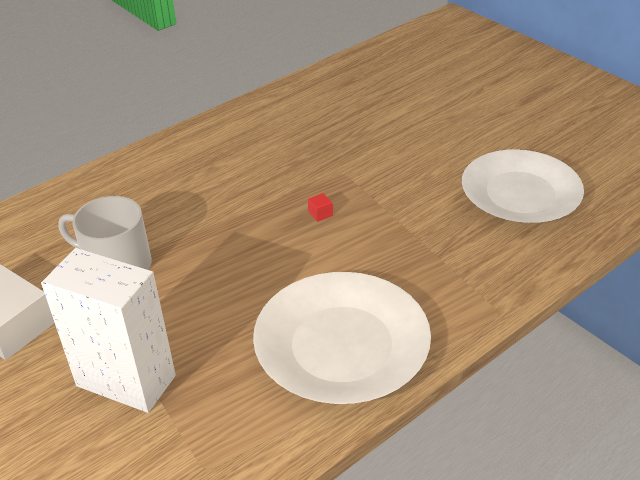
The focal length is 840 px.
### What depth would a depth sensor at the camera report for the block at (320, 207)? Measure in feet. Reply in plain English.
3.9 feet.

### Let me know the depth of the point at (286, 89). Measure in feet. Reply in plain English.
Depth: 4.9 feet.

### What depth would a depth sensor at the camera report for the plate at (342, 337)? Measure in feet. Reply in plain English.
Its depth is about 3.4 feet.

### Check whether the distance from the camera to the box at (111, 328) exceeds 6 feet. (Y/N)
N

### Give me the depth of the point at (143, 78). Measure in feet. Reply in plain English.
It's roughly 9.0 feet from the lens.

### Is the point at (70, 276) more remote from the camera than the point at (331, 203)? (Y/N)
N

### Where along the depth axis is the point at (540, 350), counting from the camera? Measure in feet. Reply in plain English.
I'd estimate 6.0 feet.

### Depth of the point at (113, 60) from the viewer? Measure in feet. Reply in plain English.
9.3 feet from the camera.

